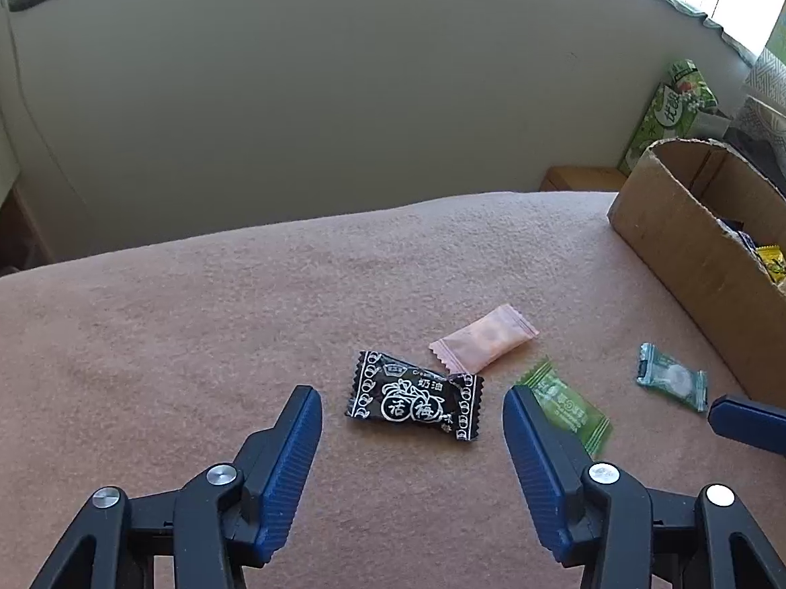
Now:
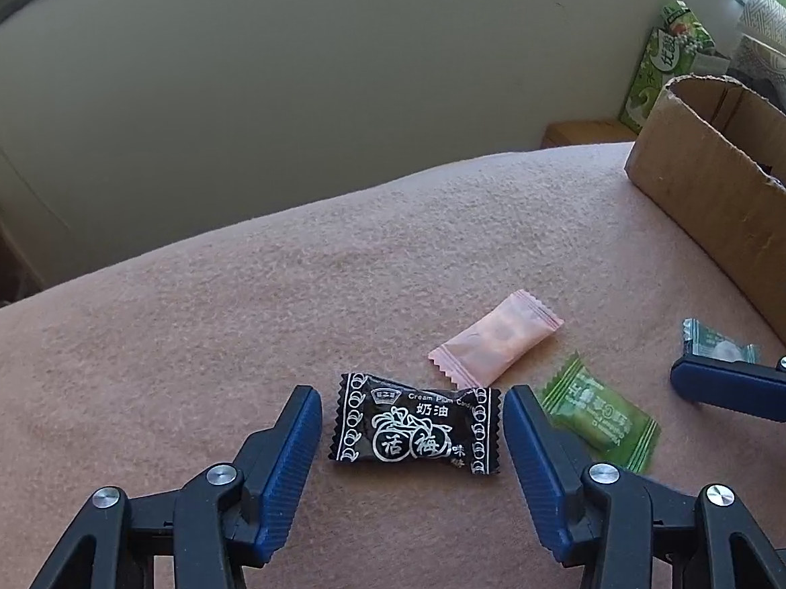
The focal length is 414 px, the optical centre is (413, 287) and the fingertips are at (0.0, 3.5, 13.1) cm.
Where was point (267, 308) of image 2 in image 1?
[300, 295]
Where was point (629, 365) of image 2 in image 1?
[591, 373]
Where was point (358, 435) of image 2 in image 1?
[370, 398]
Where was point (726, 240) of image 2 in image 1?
[686, 281]
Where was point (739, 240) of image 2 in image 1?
[697, 282]
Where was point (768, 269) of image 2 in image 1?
[720, 309]
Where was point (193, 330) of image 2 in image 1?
[236, 305]
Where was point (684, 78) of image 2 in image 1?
[668, 140]
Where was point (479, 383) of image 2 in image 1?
[467, 370]
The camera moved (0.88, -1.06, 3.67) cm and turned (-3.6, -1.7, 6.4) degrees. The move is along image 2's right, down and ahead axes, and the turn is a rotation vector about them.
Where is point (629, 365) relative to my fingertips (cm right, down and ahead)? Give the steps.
In image 1: (591, 373)
Lens distortion: large, but it has little effect on this depth
Corrected for the turn = (591, 373) rotated by (3.6, 1.7, -6.4) degrees = (611, 326)
Parallax in y = 326 − 365 = -39 px
Pixels from centre = 326 − 287 = 39 px
Depth = (focal length × move down − pixels from centre × move ahead) / parallax = (414 × (-1.06) − 39 × 3.67) / (-39) = (-438.84 − 143.13) / (-39) = -581.97 / (-39) = 14.9 cm
Right of the camera ≈ 8.8 cm
Down from the camera ≈ 3.1 cm
Offset = (right, down, depth) − fingertips = (8.8, 3.1, 14.9) − (0.0, 3.5, 13.1) = (8.8, -0.4, 1.8) cm
Between the fingers? no
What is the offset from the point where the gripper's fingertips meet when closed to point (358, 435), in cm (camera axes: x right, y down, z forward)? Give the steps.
In image 1: (370, 398)
Lens distortion: small
Corrected for the turn = (370, 398) rotated by (3.6, 1.7, -6.4) degrees = (394, 374)
Parallax in y = 374 − 435 = -61 px
Pixels from centre = 374 − 287 = 87 px
Depth = (focal length × move down − pixels from centre × move ahead) / parallax = (414 × (-1.06) − 87 × 3.67) / (-61) = (-438.84 − 319.29) / (-61) = -758.13 / (-61) = 12.4 cm
Right of the camera ≈ -1.7 cm
Down from the camera ≈ 4.7 cm
Offset = (right, down, depth) − fingertips = (-1.7, 4.7, 12.4) − (0.0, 3.5, 13.1) = (-1.7, 1.2, -0.7) cm
Between the fingers? yes
